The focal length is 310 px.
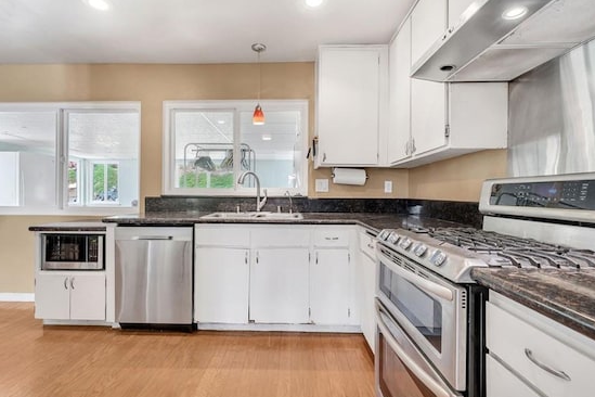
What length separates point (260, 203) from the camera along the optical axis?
2904 millimetres

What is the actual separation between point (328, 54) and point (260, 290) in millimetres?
2049

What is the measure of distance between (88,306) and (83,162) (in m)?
1.53

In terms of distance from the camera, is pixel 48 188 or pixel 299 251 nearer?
pixel 299 251

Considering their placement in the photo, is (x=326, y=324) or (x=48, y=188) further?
(x=48, y=188)

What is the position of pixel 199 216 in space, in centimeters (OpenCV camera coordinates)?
(-85, 15, 262)

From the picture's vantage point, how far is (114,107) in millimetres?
3039

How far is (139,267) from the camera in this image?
2.35 meters

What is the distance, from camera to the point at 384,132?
2.67 m

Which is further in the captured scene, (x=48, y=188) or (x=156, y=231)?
(x=48, y=188)

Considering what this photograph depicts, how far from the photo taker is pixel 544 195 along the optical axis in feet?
4.26

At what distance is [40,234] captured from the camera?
243cm

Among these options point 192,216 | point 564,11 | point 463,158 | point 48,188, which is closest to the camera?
point 564,11

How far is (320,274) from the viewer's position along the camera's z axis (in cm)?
239

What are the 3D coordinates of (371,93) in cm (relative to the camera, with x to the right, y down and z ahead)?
(63, -90, 265)

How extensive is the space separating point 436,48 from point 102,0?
7.11 feet

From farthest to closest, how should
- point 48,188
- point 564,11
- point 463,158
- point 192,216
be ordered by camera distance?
point 48,188
point 192,216
point 463,158
point 564,11

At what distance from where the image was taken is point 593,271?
2.73 feet

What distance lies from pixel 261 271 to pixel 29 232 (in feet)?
8.44

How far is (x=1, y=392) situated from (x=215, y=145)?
2.30m

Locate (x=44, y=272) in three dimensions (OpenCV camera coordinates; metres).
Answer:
(-2.05, 0.60, 2.42)

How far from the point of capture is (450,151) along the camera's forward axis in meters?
1.80

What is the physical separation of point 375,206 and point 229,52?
201cm
